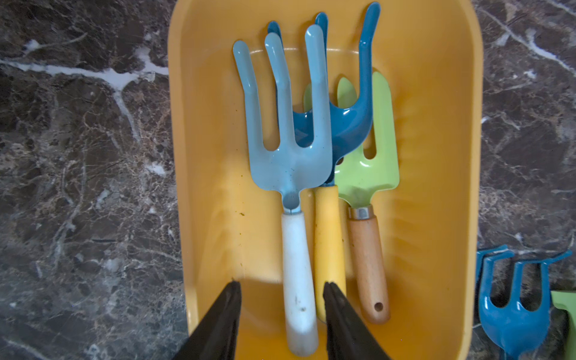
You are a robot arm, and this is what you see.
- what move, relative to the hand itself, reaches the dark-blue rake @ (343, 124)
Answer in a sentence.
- Go 4.4 centimetres right, 5.5 centimetres up and 8.6 centimetres forward.
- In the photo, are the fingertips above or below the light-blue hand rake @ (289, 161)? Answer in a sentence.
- In the photo, the fingertips are below the light-blue hand rake @ (289, 161).
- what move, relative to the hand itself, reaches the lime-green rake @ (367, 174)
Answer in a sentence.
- Go 6.8 centimetres right, 1.8 centimetres up and 8.4 centimetres forward.
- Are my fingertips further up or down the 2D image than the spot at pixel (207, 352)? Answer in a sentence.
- The fingertips are further up in the 2D image.
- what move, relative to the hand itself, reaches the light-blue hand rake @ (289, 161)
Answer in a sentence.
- Go 0.5 centimetres right, 3.1 centimetres up and 7.6 centimetres forward.
